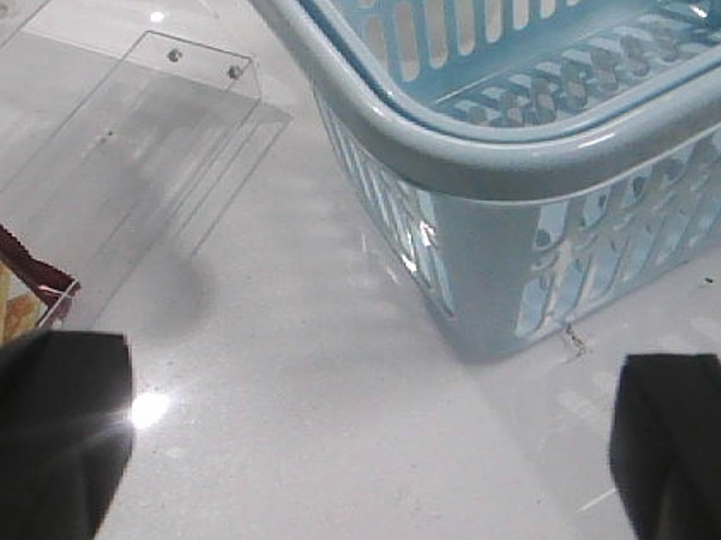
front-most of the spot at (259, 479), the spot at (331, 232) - the spot at (259, 479)
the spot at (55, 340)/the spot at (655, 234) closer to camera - the spot at (55, 340)
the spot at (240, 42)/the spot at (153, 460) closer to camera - the spot at (153, 460)
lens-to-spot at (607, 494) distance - 0.367 m
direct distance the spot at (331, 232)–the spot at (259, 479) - 0.138 m
